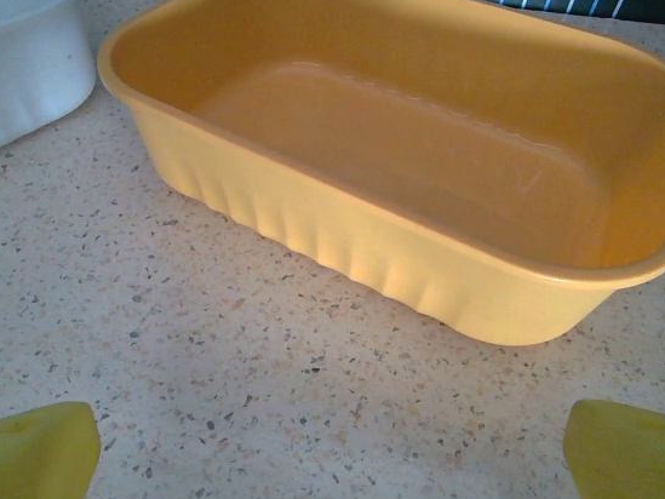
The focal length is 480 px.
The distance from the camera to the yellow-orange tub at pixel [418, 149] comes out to 26.4 centimetres.
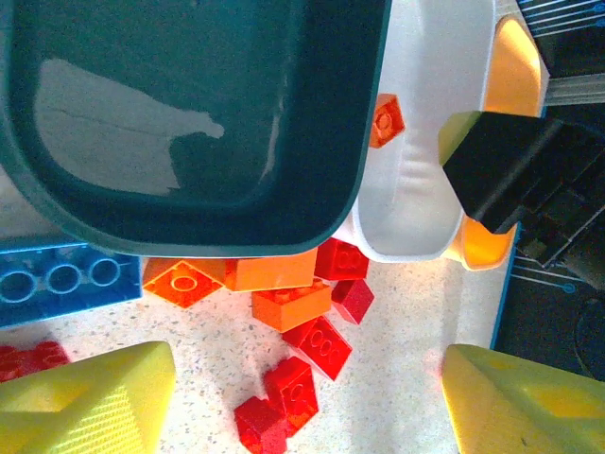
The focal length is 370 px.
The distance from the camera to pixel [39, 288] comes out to 15.0 centimetres.
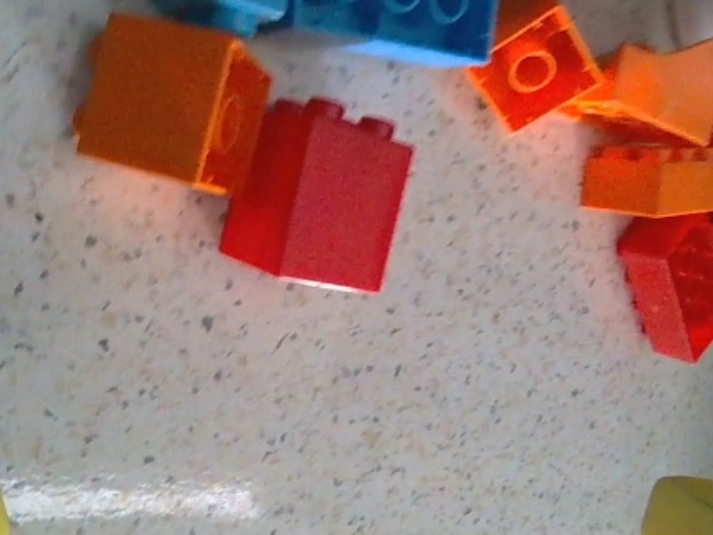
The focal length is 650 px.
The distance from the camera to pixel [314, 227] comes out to 15.1 centimetres.
